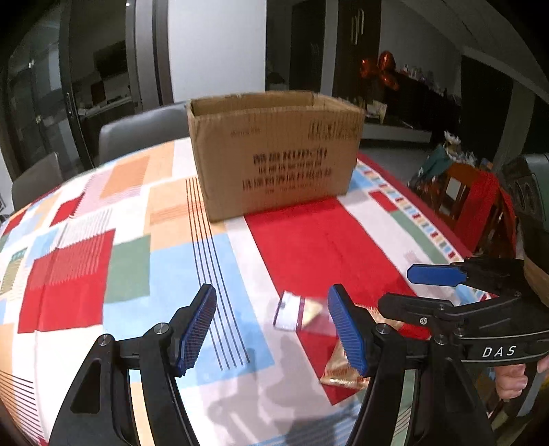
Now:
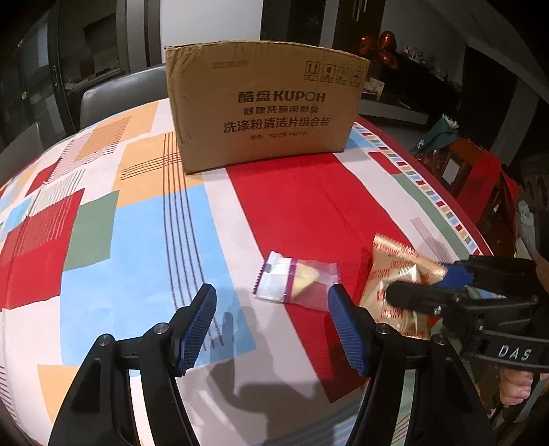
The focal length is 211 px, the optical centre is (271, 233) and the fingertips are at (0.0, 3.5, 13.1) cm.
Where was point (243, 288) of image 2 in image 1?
[264, 321]
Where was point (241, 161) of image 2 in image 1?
[257, 210]
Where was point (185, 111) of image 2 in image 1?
[209, 173]
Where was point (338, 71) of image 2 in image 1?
[337, 127]
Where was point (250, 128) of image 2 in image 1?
[265, 184]
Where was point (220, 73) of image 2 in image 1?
[237, 140]
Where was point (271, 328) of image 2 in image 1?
[285, 350]
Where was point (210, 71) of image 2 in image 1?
[229, 139]
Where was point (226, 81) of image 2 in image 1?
[243, 146]
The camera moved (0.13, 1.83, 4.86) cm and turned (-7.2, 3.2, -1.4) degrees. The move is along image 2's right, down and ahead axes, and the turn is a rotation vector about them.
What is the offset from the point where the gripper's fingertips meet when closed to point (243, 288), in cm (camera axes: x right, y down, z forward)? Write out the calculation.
Same point in image 1: (264, 321)
Lens distortion: small
With the camera's turn undone = (264, 321) rotated by (7.2, -3.2, 1.4) degrees = (251, 291)
Disparity in x = 251 - 243 = 8 px, too small to triangulate
Depth ≈ 15.8 cm
Right of the camera = (x - centre x) * depth / focal length = (243 - 271) * 15.8 / 211 = -2.1 cm
Down from the camera = (y - centre y) * depth / focal length = (288 - 233) * 15.8 / 211 = 4.1 cm
From the fingertips = (right, down, depth) - fingertips = (-2.1, 4.1, 15.8) - (0.0, 3.5, 13.1) = (-2.1, 0.6, 2.7) cm
Is that point where the fingertips would close? no
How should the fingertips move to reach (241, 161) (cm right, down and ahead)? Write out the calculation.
Same point in image 1: (257, 210)
Lens distortion: too large to triangulate
Depth ≈ 24.9 cm
Right of the camera ≈ -3.8 cm
Down from the camera ≈ -8.9 cm
From the fingertips = (right, down, depth) - fingertips = (-3.8, -8.9, 24.9) - (0.0, 3.5, 13.1) = (-3.8, -12.4, 11.8) cm
Is that point where the fingertips would close? no
